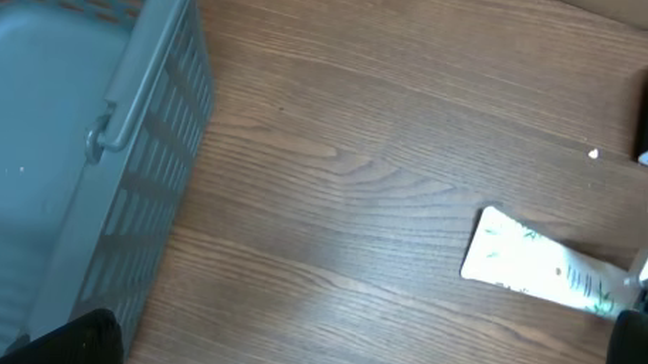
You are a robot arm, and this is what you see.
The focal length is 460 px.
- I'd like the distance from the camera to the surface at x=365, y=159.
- 49.0 centimetres
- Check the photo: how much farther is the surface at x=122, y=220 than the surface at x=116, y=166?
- 7.4 centimetres
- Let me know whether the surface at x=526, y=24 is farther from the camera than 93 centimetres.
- no
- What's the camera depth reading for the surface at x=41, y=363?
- 7.7 centimetres
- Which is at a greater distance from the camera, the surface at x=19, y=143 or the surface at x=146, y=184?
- the surface at x=19, y=143
